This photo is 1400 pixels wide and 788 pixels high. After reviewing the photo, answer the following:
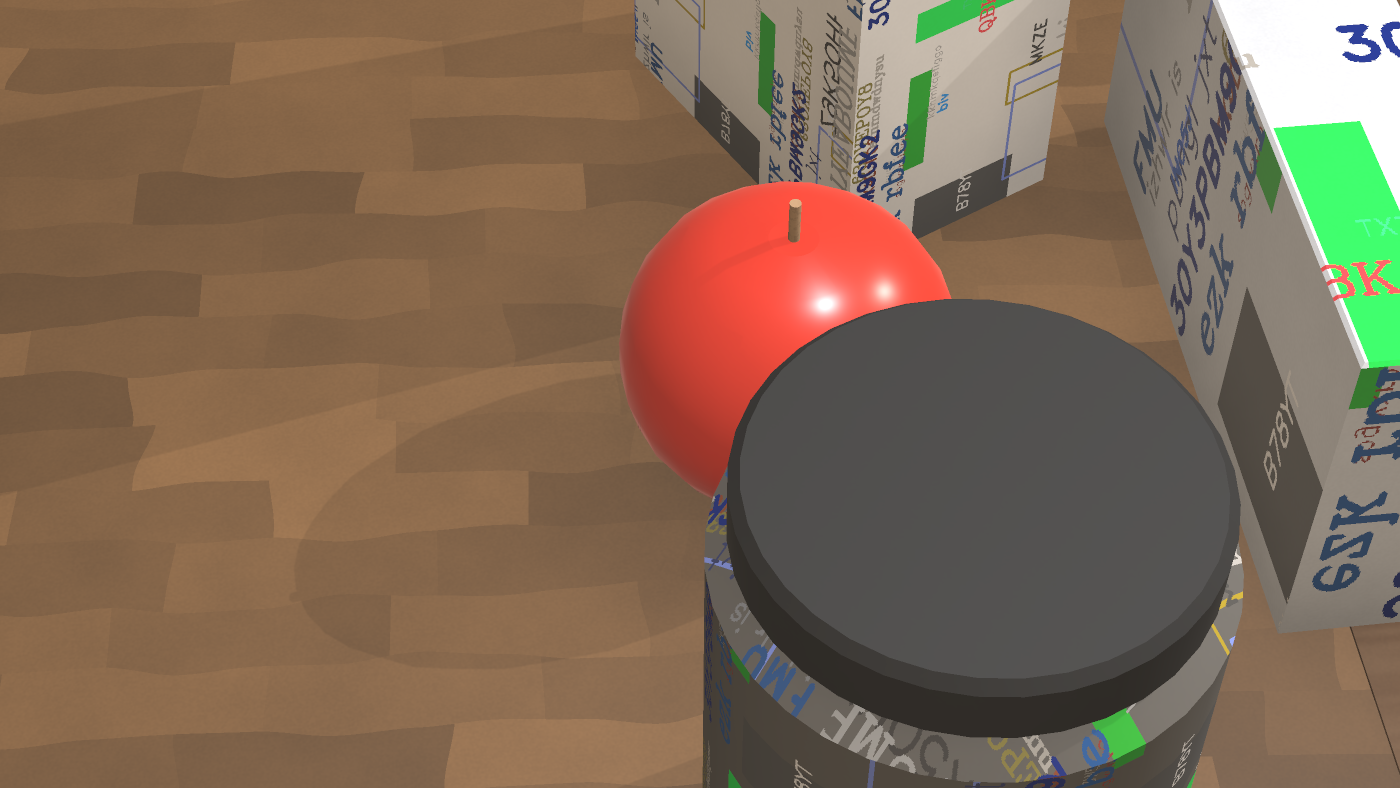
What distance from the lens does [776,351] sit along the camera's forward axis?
0.49 meters

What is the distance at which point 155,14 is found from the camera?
0.66 m

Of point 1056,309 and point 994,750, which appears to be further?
point 1056,309

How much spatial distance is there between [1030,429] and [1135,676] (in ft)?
0.15

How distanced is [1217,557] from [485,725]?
0.19 metres

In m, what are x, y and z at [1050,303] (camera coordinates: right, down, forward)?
(0.085, -0.022, 0.588)

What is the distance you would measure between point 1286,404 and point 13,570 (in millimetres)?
277

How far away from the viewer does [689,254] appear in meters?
0.51

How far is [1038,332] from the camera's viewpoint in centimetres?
40.8

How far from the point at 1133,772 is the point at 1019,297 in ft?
0.73

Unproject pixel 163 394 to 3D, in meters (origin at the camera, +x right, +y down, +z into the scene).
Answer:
(-0.126, 0.000, 0.567)

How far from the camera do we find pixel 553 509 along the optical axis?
1.787 ft

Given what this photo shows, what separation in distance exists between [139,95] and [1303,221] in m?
0.31

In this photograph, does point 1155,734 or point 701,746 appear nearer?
point 1155,734

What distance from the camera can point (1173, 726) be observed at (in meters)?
0.38

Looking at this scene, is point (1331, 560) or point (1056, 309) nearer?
point (1331, 560)

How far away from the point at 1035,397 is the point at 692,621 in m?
0.15

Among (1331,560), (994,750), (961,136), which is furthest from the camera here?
(961,136)

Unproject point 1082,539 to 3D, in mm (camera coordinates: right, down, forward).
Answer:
(60, 23, 379)

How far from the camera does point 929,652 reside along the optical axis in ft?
1.20

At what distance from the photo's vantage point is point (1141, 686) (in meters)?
0.37

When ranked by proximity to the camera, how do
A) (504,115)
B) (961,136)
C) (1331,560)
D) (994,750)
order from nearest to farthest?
(994,750), (1331,560), (961,136), (504,115)

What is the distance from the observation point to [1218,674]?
1.270ft
